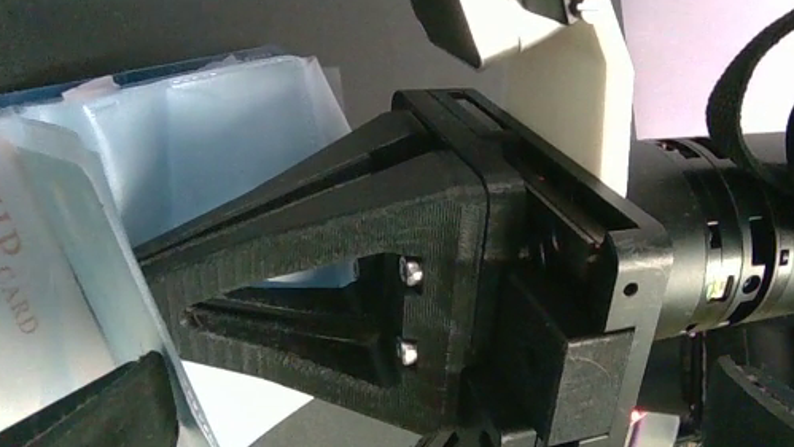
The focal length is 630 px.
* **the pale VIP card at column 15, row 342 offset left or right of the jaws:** 7.8 cm to the left
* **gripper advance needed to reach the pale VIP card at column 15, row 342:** 1.6 cm
